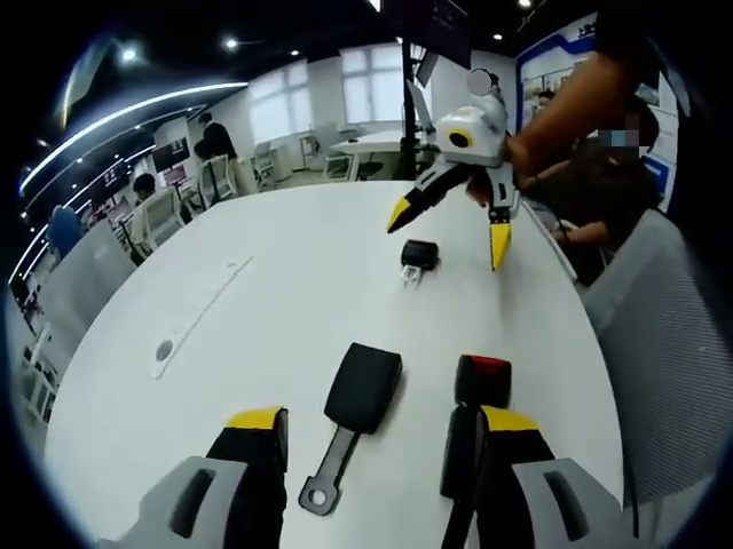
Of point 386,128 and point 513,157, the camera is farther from point 386,128.
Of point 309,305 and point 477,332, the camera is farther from point 309,305.
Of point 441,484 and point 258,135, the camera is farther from point 258,135.
